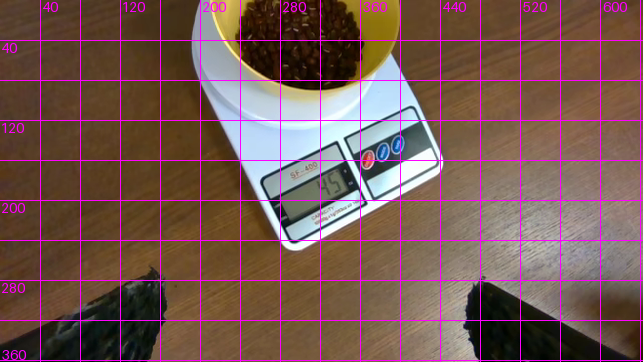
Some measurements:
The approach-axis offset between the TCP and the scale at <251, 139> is 16.3 cm.
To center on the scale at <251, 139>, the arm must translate left.
